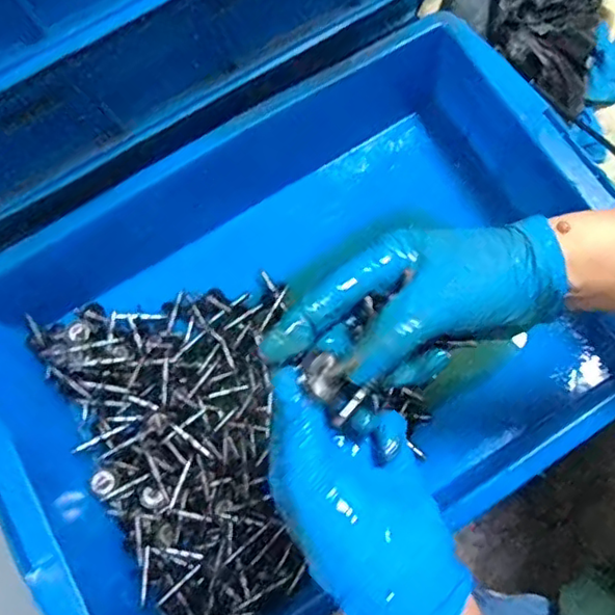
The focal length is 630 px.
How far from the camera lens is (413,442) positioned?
538mm

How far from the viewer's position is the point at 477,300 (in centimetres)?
28.8

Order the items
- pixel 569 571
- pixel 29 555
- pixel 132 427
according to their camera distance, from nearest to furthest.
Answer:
1. pixel 29 555
2. pixel 132 427
3. pixel 569 571

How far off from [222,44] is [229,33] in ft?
0.034

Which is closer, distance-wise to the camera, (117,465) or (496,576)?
(117,465)

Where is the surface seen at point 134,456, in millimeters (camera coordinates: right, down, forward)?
(-145, 127, 561)

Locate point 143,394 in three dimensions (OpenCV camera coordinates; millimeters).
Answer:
(-140, 76, 572)

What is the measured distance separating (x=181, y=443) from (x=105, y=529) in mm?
85

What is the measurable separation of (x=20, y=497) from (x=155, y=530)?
0.106m

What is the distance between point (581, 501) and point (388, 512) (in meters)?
0.545

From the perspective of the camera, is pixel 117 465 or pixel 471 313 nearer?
pixel 471 313

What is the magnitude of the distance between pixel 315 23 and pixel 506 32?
200 millimetres

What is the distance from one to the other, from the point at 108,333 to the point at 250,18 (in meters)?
0.299

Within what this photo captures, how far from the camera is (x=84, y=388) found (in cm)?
57.1

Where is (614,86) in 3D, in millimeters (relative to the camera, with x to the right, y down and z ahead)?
(343, -247, 663)

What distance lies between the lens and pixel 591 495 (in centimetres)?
72.4

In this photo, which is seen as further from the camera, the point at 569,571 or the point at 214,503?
the point at 569,571

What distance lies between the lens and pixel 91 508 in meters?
0.527

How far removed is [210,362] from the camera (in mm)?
584

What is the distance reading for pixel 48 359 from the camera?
1.921ft

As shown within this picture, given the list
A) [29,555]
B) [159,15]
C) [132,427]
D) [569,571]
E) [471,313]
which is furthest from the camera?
[569,571]

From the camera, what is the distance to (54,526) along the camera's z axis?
1.561 ft

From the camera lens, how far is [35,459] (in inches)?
19.80
